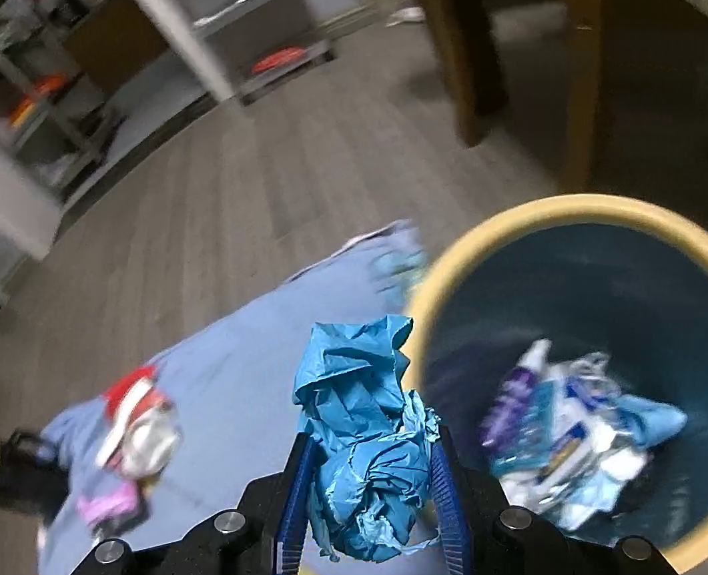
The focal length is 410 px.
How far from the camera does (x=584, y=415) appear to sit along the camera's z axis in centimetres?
33.3

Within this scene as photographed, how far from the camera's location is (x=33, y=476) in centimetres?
32.4

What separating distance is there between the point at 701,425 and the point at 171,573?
366 millimetres

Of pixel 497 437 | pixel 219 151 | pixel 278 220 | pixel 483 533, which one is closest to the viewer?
pixel 483 533

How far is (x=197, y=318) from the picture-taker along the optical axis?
0.779m

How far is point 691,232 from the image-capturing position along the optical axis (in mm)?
212

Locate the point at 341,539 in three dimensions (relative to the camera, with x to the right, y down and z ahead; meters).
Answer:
(-0.004, 0.066, 0.094)

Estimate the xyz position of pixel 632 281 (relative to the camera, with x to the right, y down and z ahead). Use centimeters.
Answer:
(22.7, -1.2, 28.2)

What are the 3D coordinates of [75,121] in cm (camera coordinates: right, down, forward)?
(-156.2, -98.8, 178.9)

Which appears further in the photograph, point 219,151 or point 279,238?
point 219,151

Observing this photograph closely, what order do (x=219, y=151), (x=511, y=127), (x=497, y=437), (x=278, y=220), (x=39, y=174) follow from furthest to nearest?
(x=39, y=174) → (x=219, y=151) → (x=278, y=220) → (x=511, y=127) → (x=497, y=437)

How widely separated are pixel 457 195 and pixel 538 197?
0.454 feet

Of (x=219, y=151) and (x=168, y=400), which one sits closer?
(x=168, y=400)

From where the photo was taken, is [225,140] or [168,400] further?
[225,140]

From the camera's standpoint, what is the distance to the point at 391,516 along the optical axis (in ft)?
0.304

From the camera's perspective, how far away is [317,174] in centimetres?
85.7

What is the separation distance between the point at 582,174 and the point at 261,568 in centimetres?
48.1

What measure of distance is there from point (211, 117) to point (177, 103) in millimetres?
524

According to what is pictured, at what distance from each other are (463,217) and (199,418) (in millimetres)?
496

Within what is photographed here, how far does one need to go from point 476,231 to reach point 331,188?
56.8 centimetres

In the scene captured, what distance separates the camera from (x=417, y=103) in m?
0.872

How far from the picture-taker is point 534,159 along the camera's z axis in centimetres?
65.3

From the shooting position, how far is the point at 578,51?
0.977 feet
